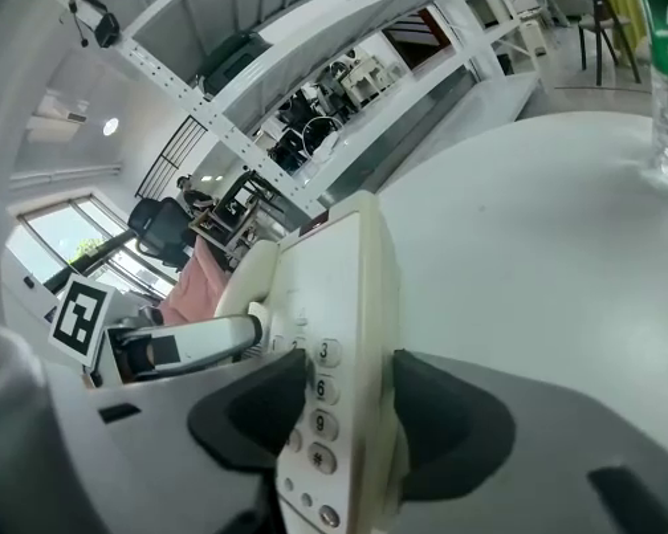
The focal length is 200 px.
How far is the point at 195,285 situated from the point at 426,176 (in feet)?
3.851

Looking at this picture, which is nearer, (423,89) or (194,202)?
(423,89)

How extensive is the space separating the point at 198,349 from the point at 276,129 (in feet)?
15.110

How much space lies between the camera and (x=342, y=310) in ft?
0.333

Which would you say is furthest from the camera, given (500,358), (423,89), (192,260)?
(192,260)

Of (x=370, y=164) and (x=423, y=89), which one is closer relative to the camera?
(x=423, y=89)

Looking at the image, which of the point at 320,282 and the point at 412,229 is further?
the point at 412,229

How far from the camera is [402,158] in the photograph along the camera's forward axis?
124.3 cm

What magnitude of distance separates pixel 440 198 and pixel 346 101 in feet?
11.450

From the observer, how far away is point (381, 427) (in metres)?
0.081

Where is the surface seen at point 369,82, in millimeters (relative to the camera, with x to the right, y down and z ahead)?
(644, -3615, 2979)

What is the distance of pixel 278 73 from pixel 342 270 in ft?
2.647

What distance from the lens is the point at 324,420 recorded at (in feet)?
0.287

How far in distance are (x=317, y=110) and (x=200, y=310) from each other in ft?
10.706

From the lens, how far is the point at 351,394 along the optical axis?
83 mm

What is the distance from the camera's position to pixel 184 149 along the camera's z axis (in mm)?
4767

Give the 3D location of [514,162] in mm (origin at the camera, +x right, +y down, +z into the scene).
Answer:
(154, -88, 118)

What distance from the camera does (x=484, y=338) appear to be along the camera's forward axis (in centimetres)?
8.6

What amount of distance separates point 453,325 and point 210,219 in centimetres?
179.5

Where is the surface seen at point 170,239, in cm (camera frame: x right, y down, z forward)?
(-133.5, -20.5, 137.7)

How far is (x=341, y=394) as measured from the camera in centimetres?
8.7

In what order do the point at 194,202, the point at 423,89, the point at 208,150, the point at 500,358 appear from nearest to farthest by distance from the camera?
1. the point at 500,358
2. the point at 423,89
3. the point at 194,202
4. the point at 208,150

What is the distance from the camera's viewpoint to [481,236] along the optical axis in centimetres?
11.7
